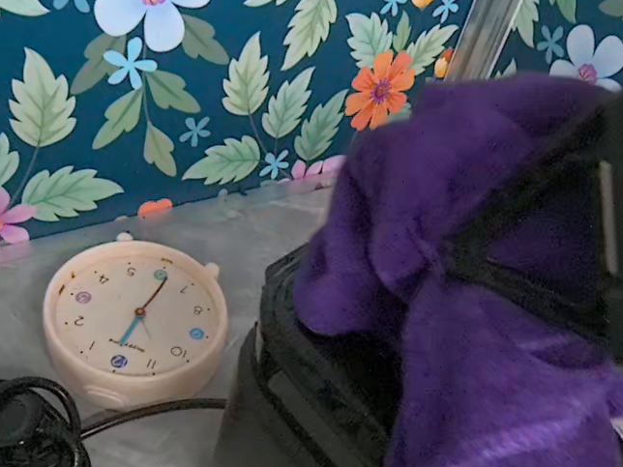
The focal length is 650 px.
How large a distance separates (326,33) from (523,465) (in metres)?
0.502

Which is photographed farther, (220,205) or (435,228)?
(220,205)

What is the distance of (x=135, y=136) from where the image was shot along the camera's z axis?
0.591 meters

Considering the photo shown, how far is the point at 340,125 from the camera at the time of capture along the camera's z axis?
0.712m

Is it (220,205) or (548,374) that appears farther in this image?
(220,205)

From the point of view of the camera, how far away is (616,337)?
0.140 m

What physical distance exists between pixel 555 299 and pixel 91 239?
0.500 metres

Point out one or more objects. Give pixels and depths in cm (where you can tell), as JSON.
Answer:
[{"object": "coiled power cord", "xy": [6, 445]}, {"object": "cream clock", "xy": [136, 322], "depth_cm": 50.0}, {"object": "purple cloth", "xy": [490, 336], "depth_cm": 17.7}]

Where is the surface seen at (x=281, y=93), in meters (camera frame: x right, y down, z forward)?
(-0.022, -0.114, 0.641)

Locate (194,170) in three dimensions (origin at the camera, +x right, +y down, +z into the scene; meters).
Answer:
(-0.101, -0.048, 0.646)

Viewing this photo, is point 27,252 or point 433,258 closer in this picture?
point 433,258

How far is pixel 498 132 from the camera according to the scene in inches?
7.74

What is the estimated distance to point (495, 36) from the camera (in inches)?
27.73

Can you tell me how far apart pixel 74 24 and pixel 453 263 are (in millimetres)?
393

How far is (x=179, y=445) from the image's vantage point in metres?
0.472

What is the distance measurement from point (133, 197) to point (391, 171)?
0.448 meters

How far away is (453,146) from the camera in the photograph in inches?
8.00

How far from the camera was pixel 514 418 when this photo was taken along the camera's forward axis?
0.165m
